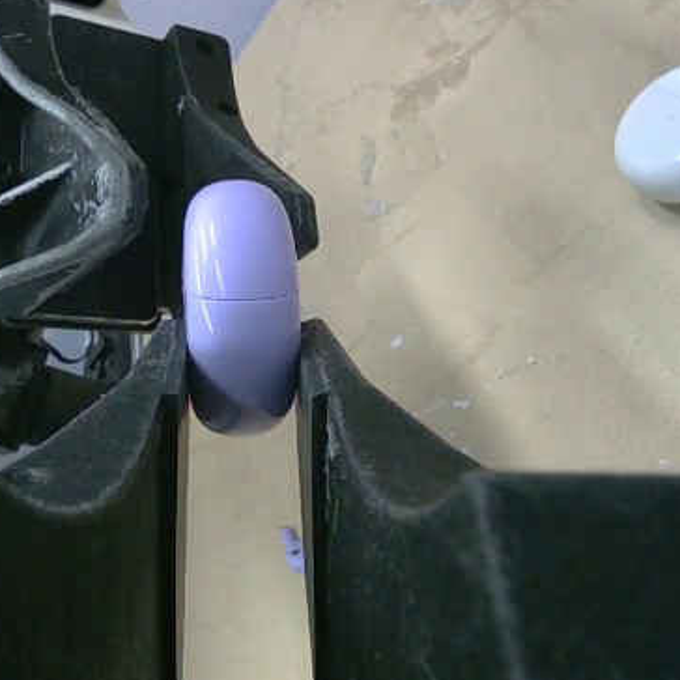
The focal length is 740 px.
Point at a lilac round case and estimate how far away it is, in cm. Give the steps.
Position in the image: (238, 243)
Endpoints: (235, 181), (249, 435)
Size in pixels = sqrt((249 - 235)^2 + (435 - 181)^2) = 254 px
Actual size ≈ 4.6 cm
Depth = focal length * actual size / size in pixels = 740 * 4.6 / 254 = 13.4 cm
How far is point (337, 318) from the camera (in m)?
0.400
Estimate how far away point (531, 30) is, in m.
0.354
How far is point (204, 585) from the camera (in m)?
0.410
